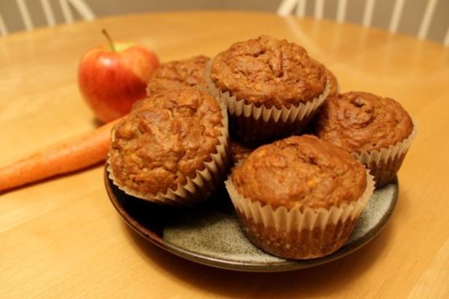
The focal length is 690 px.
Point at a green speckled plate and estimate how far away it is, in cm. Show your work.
Pixel: (226, 234)
Edges: (125, 220), (376, 234)
Span in pixels = sqrt((376 - 125)**2 + (234 - 220)**2) = 251 px
True span ~ 14.5 cm
Distance = focal length * true span / span in pixels = 690 * 14.5 / 251 = 39.9 cm
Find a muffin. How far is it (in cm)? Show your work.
Pixel: (299, 196)
Edges: (232, 201), (371, 192)
Span in pixels = sqrt((371 - 232)**2 + (201 - 192)**2) = 139 px
True span ~ 7.4 cm
Distance = focal length * true span / span in pixels = 690 * 7.4 / 139 = 36.7 cm
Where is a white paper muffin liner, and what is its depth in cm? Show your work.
Pixel: (298, 213)
Edges: (239, 210), (361, 210)
Span in pixels = 361 - 239 = 122 px
True span ~ 6.4 cm
Distance = focal length * true span / span in pixels = 690 * 6.4 / 122 = 36.2 cm
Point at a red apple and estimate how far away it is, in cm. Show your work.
Pixel: (115, 77)
Edges: (90, 107), (141, 45)
Span in pixels = sqrt((141 - 90)**2 + (107 - 45)**2) = 80 px
True span ~ 6.4 cm
Distance = focal length * true span / span in pixels = 690 * 6.4 / 80 = 55.2 cm
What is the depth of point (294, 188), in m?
0.360
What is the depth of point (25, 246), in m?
0.423
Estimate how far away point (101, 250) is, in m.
0.416
